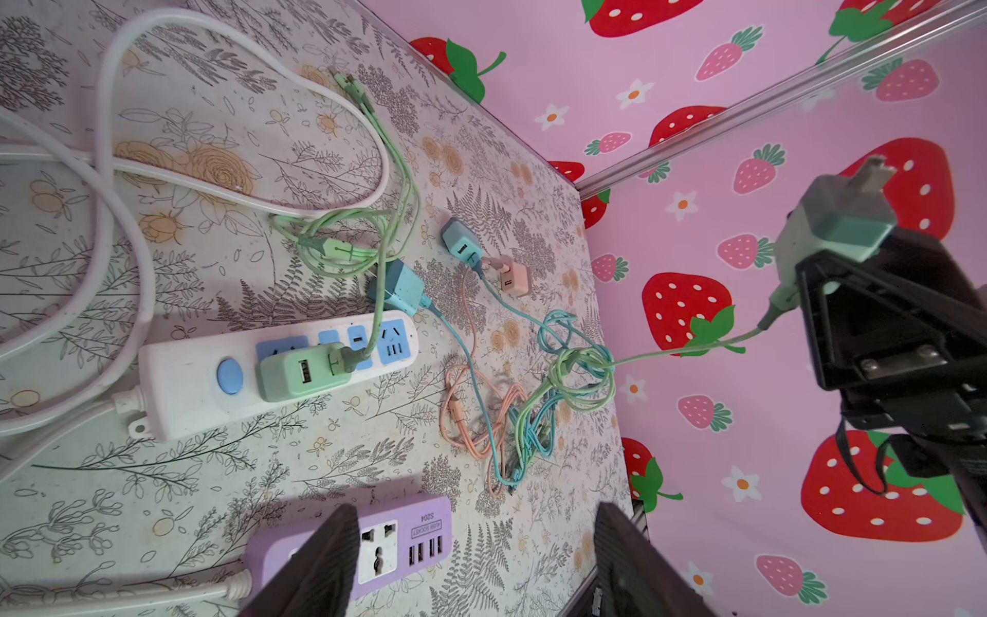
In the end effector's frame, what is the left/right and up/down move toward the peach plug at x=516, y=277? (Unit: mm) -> right by 50 / down by 82
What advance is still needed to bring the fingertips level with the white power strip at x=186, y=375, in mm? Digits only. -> 98
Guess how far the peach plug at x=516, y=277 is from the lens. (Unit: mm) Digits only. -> 486
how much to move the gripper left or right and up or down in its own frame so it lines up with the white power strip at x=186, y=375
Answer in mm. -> left by 166 / down by 25
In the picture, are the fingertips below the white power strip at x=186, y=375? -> yes
